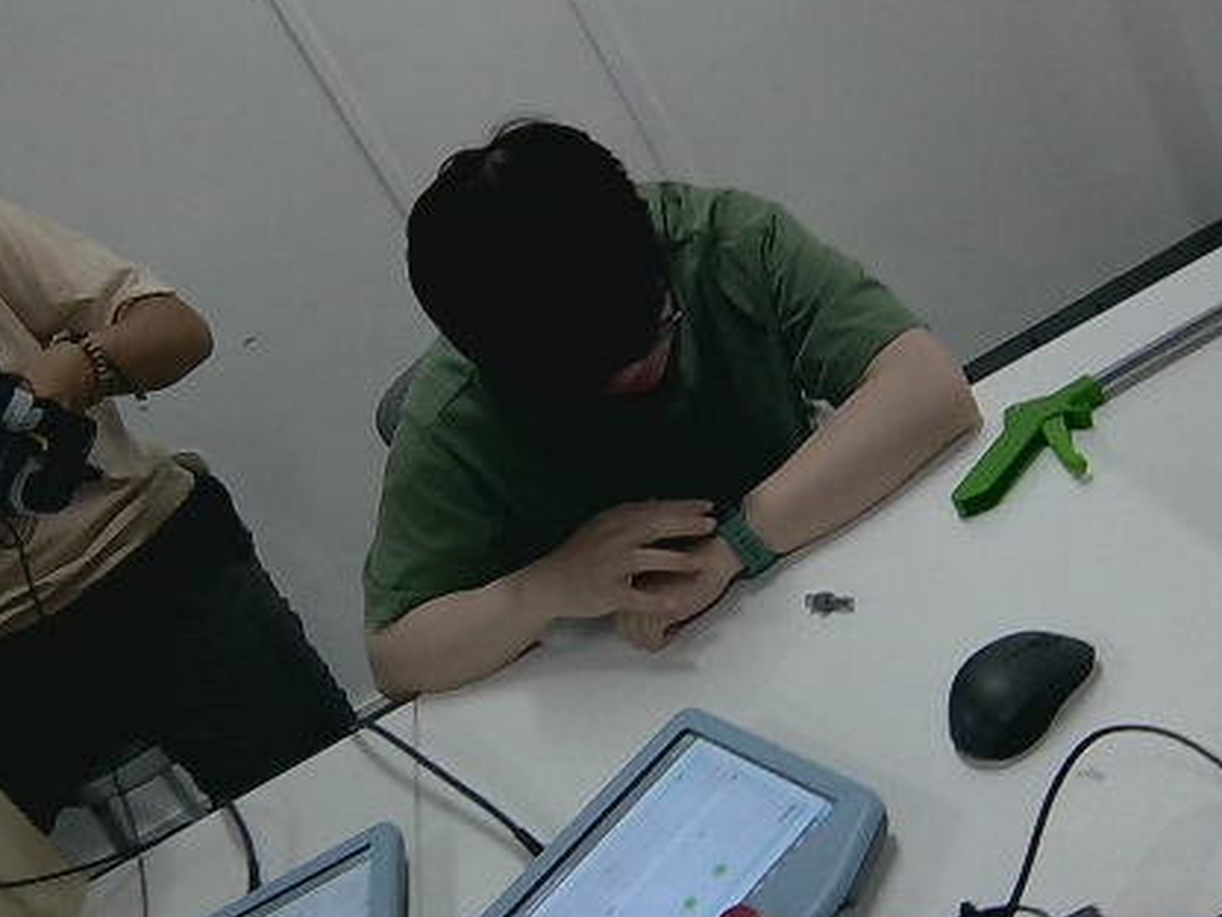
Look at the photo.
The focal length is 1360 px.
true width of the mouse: 0.063 m
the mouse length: 0.102 m
